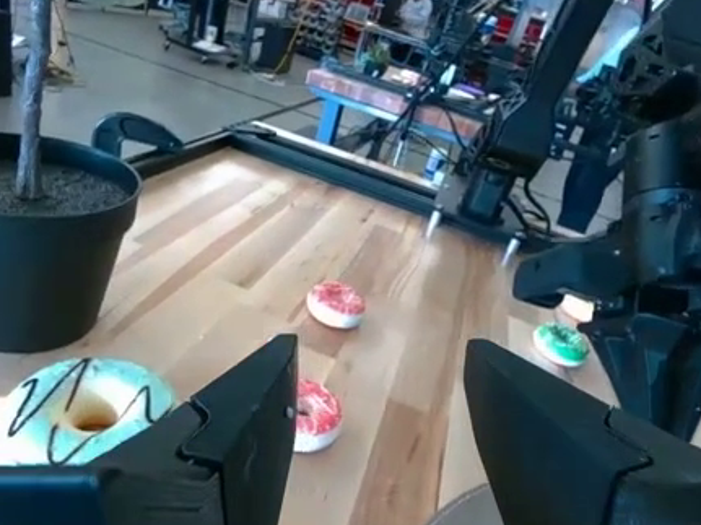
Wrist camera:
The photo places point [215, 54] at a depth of 4984 millimetres.
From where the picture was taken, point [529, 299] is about 338 millimetres away.
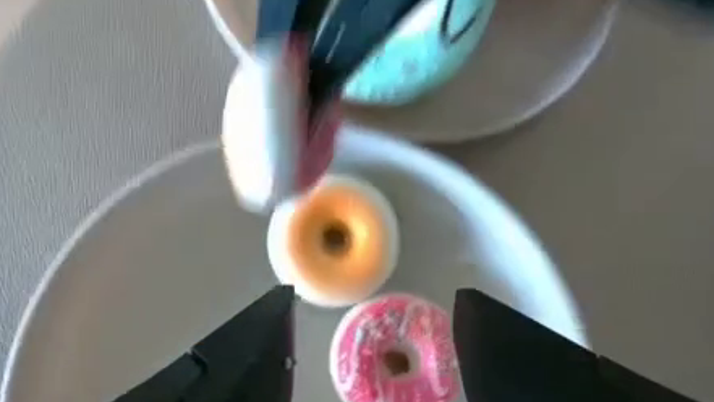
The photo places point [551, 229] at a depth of 237 millimetres.
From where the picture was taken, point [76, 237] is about 203 millimetres away.
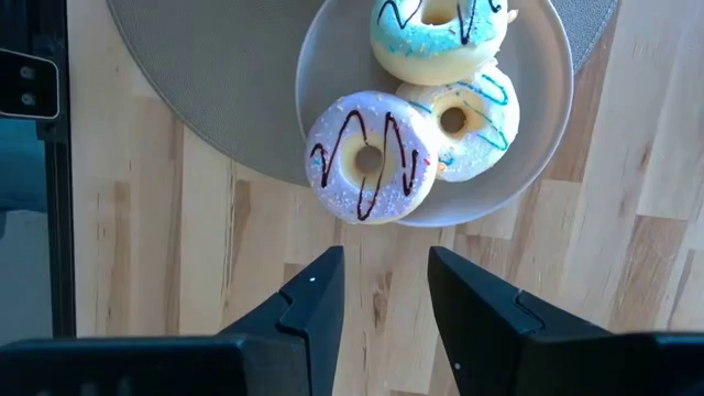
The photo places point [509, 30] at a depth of 250 millimetres.
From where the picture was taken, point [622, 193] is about 268 millimetres away.
